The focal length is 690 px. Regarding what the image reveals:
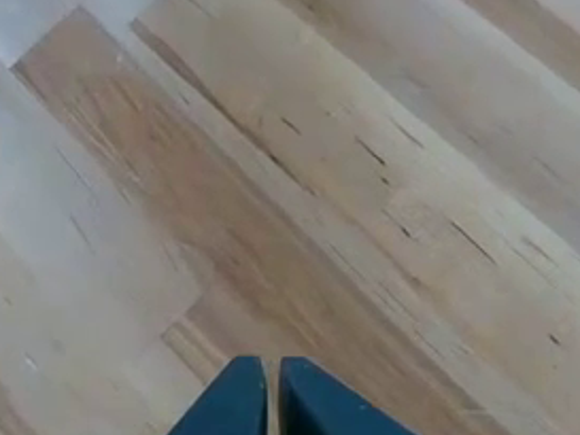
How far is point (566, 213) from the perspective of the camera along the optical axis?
23.5 centimetres

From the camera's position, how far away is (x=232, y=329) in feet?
0.741

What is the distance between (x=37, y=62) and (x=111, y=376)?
4.87 inches

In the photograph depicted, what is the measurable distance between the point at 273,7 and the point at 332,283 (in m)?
0.106

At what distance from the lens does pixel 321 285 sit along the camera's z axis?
230 mm

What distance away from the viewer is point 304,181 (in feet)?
0.791

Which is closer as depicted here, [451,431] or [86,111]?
[451,431]

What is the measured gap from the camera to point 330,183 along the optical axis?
0.789 feet

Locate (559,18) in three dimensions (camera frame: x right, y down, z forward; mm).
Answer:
(92, -69, 256)

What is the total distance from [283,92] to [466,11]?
0.070 meters

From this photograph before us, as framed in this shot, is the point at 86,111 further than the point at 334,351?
Yes

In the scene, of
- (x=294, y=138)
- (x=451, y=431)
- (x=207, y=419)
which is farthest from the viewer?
(x=294, y=138)

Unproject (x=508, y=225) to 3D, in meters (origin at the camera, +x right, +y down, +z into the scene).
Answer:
(0.070, 0.003, 0.234)

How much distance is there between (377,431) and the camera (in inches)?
3.11

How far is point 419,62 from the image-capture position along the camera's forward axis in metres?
0.253

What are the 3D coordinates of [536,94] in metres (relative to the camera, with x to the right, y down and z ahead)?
(0.082, -0.041, 0.248)

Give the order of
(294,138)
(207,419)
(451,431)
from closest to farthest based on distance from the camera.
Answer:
(207,419) → (451,431) → (294,138)

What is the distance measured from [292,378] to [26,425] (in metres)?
0.156

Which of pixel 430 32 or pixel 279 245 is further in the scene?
pixel 430 32

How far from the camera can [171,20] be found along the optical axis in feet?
0.859

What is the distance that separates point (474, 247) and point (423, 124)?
0.046 meters

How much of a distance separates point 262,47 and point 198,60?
0.024 metres

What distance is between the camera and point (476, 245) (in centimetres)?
23.3
